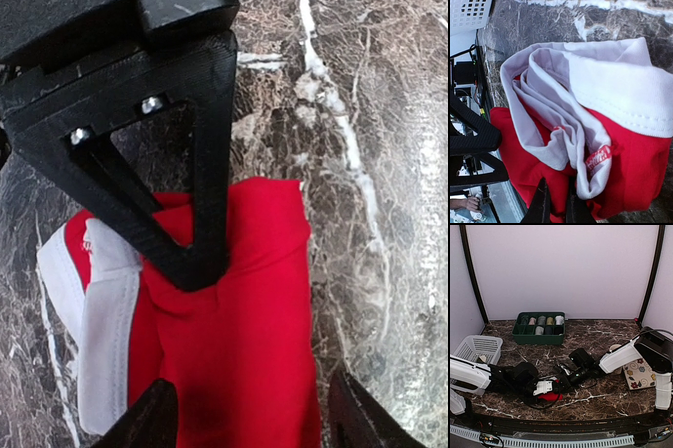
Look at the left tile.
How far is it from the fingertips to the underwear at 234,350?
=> 1.5 centimeters
